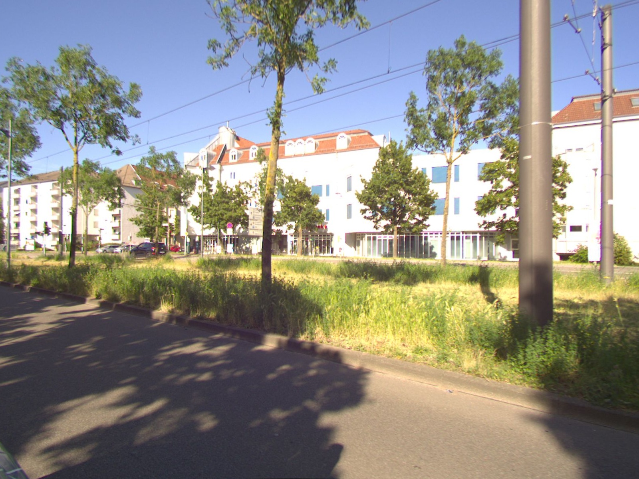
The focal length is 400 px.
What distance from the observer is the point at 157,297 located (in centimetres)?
820

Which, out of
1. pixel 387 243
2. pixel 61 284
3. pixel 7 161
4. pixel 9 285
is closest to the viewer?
pixel 61 284

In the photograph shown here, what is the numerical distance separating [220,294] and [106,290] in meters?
3.57

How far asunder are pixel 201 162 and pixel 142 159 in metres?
36.9

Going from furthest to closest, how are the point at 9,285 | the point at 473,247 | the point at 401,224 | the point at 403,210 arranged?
the point at 473,247
the point at 401,224
the point at 403,210
the point at 9,285

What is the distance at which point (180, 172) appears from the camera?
26451 millimetres

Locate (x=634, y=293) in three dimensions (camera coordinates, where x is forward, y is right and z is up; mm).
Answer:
(10655, 8032, -1346)

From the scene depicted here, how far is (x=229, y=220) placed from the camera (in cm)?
4619

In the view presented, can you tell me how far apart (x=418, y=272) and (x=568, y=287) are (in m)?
4.21

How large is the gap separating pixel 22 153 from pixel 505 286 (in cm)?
2149

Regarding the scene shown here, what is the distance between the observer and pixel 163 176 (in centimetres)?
2736

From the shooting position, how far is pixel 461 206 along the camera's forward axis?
137 feet

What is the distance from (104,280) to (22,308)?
5.97 ft

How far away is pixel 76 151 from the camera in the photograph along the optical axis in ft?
41.9

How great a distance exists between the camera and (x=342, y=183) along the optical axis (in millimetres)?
50525

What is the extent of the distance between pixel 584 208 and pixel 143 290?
4049cm

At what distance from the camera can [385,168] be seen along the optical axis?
3264 cm

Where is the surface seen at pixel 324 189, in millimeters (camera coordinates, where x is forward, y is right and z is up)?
(54568, 649, 6736)

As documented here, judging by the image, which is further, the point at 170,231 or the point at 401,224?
the point at 170,231

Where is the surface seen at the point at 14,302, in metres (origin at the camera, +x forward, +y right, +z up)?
(9.93, -7.92, -1.60)

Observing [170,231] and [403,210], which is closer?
[403,210]

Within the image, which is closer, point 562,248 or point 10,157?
point 10,157

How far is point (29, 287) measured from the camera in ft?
39.5
